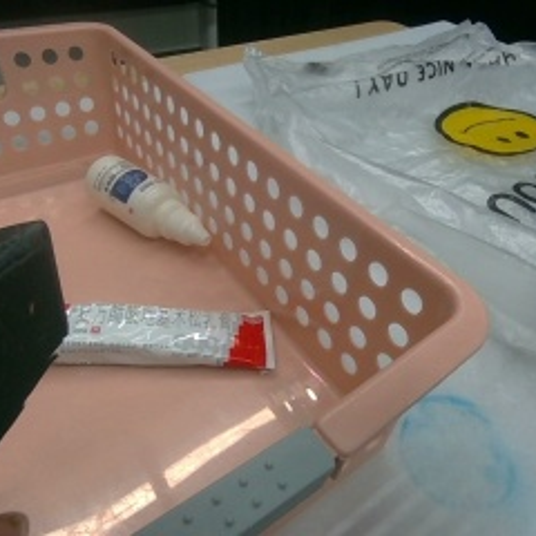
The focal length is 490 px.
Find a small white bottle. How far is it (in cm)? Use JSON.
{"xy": [139, 199], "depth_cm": 25.3}
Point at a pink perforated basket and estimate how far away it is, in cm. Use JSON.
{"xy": [126, 436], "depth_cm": 18.2}
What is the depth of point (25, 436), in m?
0.18
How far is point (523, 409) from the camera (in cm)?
20.4
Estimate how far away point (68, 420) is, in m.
0.18
